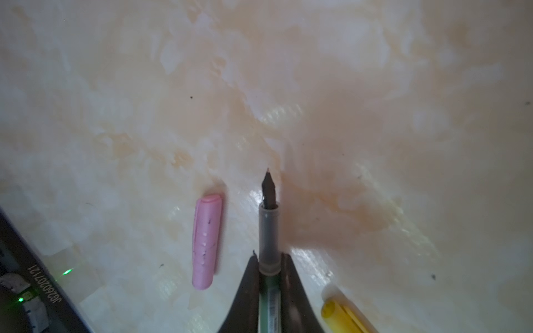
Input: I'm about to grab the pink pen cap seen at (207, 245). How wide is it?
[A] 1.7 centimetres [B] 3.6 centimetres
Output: A
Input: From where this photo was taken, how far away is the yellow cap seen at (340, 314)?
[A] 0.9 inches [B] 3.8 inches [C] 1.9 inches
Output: B
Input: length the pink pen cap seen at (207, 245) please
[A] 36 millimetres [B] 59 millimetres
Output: B
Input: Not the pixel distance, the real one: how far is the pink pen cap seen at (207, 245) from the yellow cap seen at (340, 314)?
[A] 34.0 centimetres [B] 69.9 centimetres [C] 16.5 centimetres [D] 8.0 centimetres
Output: D
